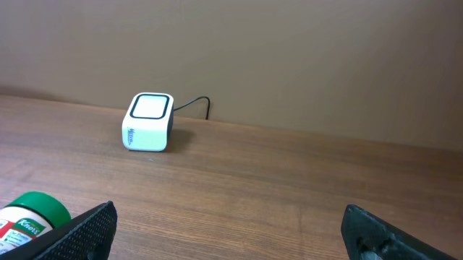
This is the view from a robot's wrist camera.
Suppose someone mistakenly exchanged the positions of the white barcode scanner and the jar. Would the jar end up on the left or right of the white barcode scanner from this camera's view?
Answer:
right
For the white barcode scanner to switch to the other side of the gripper, must it move right or left in the camera's view?
Answer:
right
Relative to the jar, is a leftward gripper move in the camera view a move away from or toward it?
Answer:
toward
